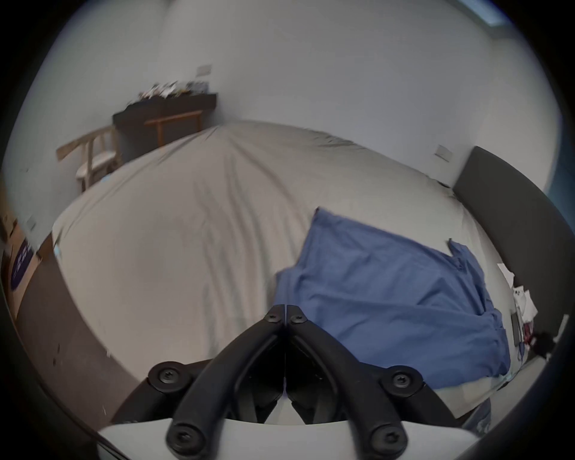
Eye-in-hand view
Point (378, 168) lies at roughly 31.0 inches from the camera.
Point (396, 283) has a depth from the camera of 9.8 inches.
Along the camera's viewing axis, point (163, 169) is 17.9 inches out.
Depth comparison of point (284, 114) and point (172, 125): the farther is point (284, 114).
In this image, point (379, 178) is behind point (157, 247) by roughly 16.3 inches.
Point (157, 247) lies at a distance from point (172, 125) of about 44.4 inches.
